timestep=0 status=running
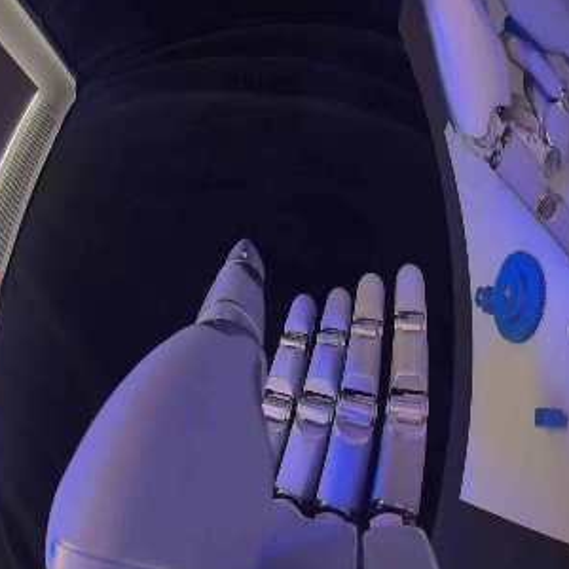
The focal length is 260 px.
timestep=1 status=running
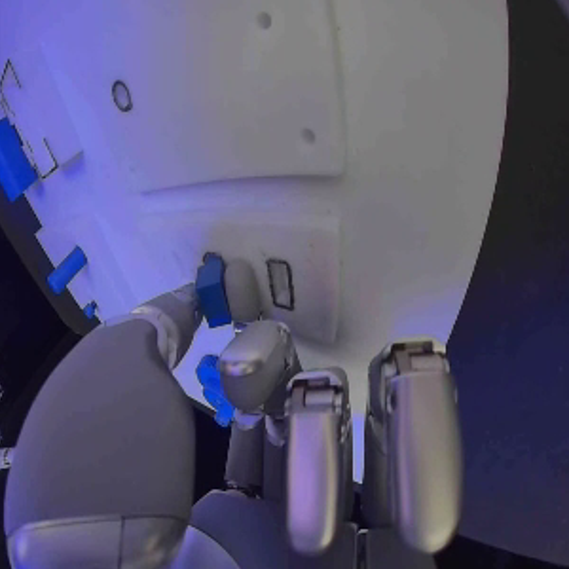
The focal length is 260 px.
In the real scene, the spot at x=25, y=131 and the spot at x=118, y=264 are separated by 11.5 cm, point to point.
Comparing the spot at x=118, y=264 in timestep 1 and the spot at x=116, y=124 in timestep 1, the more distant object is the spot at x=118, y=264 in timestep 1.
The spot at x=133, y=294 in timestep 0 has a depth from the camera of 62.5 cm.
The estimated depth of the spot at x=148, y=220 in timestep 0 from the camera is 70.0 cm.
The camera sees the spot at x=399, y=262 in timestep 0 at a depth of 61.4 cm.
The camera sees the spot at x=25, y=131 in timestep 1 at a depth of 11.4 cm.
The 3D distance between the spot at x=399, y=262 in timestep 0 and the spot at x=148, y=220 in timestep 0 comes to 68.7 cm.
